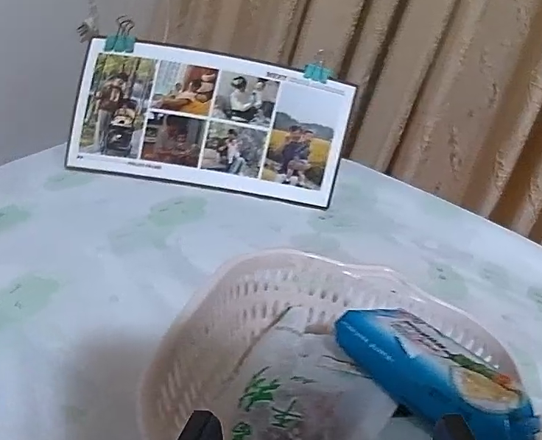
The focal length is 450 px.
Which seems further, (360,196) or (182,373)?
(360,196)

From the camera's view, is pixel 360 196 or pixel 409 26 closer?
pixel 360 196

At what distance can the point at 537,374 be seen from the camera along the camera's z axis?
31.6 cm

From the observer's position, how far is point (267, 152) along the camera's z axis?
1.563 feet

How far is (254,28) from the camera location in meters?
1.02

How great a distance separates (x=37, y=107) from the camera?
0.91 m

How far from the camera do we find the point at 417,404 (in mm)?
159

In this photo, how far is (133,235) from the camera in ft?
1.18

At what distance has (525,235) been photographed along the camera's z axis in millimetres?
877

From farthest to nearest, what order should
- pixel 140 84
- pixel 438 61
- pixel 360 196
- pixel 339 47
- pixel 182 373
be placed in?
1. pixel 339 47
2. pixel 438 61
3. pixel 360 196
4. pixel 140 84
5. pixel 182 373

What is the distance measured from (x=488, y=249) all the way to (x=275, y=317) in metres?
0.37

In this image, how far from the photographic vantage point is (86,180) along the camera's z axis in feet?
1.41

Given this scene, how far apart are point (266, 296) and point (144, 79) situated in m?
0.31

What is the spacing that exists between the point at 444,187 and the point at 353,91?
0.61 metres

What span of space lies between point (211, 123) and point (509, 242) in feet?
1.23

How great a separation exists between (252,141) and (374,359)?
1.086ft

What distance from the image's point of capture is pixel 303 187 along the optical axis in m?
0.49

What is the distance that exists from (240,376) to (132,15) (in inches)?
43.20

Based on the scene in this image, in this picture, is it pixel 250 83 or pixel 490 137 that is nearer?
pixel 250 83

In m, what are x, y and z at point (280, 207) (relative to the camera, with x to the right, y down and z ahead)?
(0.010, -0.014, 0.475)

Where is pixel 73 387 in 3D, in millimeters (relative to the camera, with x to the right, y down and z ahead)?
(-108, 84, 214)

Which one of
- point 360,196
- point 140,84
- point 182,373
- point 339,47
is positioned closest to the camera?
point 182,373

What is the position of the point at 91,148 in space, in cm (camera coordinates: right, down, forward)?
(-18.7, -7.9, 44.7)
